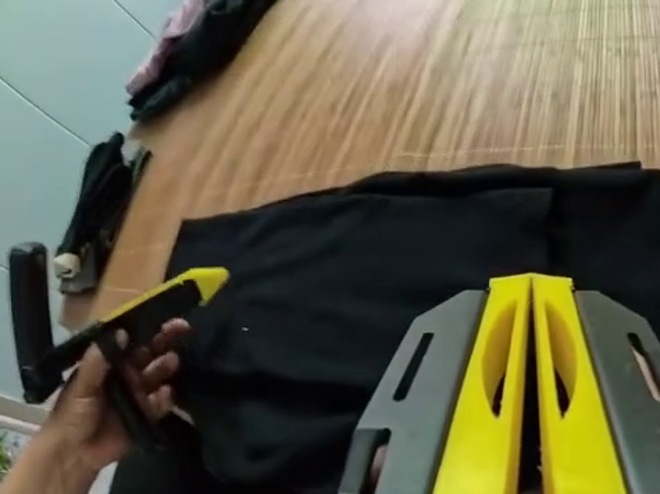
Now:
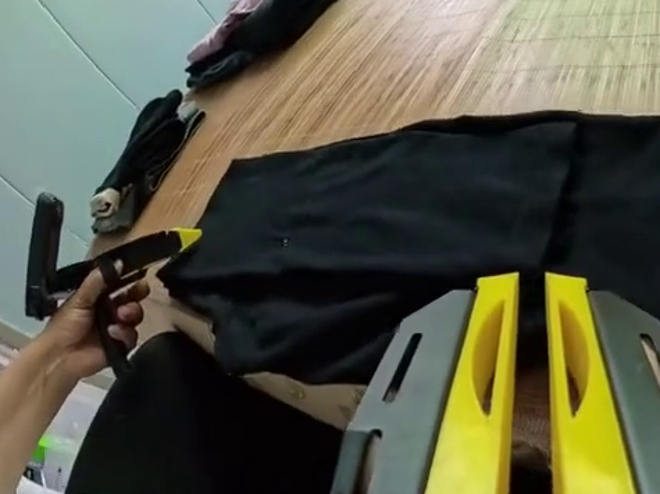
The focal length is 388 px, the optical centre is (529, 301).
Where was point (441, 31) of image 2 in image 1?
[384, 40]
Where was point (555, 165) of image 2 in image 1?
[533, 244]
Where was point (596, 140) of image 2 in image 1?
[576, 209]
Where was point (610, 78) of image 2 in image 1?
[583, 101]
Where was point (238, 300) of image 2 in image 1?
[214, 396]
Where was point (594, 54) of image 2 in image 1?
[561, 67]
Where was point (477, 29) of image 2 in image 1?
[425, 37]
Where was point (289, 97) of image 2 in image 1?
[231, 133]
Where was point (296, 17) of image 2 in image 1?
[231, 33]
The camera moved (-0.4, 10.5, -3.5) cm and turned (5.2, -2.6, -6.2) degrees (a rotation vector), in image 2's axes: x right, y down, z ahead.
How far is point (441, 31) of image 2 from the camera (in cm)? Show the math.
Same point in image 1: (384, 40)
Lens distortion: too large to triangulate
Estimated depth ≈ 60.8 cm
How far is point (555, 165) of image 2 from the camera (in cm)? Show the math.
Same point in image 1: (533, 244)
Lens distortion: small
Corrected for the turn = (533, 244) rotated by (-5.2, 2.6, 6.2) degrees = (555, 281)
Parallax in y = 281 - 165 = 116 px
Pixels from centre = 281 - 301 = -20 px
Depth = (focal length · move down - pixels from centre · move ahead) / parallax = (388 · 10.5 - (-20) · (-3.5)) / 116 = (4074 - 70) / 116 = 4004 / 116 = 34.5 cm
